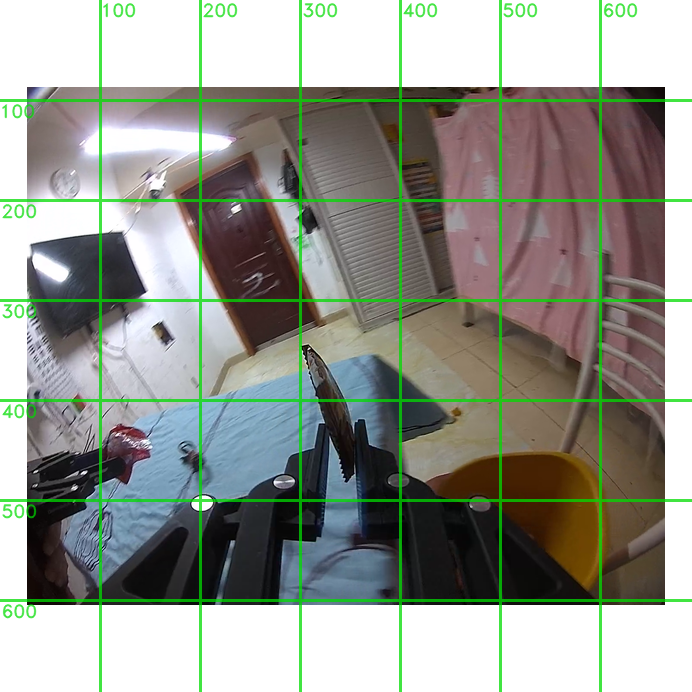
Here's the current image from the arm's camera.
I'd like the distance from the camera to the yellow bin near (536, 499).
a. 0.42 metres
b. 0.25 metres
b.
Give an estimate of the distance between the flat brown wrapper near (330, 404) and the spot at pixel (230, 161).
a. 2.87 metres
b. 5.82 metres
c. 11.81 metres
a.
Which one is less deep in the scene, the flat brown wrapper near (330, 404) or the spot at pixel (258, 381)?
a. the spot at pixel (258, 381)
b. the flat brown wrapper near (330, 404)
b.
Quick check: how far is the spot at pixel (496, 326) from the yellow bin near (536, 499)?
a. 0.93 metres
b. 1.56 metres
b.
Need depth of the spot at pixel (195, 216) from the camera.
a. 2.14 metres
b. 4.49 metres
a.
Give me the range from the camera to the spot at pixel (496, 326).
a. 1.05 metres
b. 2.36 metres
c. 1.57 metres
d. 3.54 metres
c.
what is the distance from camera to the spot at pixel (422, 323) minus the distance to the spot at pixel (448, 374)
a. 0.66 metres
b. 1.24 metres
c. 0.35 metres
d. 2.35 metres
a.
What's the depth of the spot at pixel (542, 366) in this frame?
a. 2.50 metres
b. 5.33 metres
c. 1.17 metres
c.
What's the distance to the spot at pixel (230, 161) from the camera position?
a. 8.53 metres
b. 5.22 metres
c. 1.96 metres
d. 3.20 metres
c.
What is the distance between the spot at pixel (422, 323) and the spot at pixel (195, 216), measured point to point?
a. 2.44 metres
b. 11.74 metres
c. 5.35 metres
a.
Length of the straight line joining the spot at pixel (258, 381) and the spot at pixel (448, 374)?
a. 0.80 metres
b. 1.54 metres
b.
